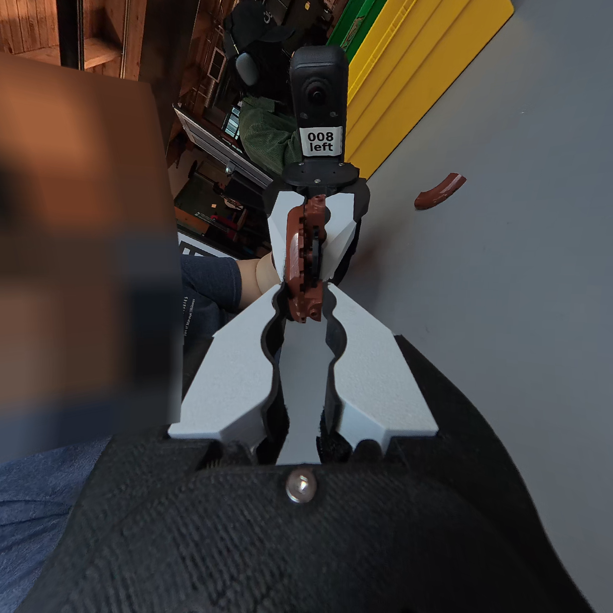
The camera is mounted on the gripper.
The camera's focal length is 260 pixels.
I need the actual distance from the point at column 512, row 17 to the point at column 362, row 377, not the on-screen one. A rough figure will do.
Approximately 46 cm.

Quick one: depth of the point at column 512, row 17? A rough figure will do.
Approximately 29 cm.

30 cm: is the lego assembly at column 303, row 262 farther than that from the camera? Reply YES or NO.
NO.

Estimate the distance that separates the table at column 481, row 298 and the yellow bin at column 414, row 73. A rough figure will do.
Approximately 33 cm.

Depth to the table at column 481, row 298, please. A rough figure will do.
Approximately 19 cm.

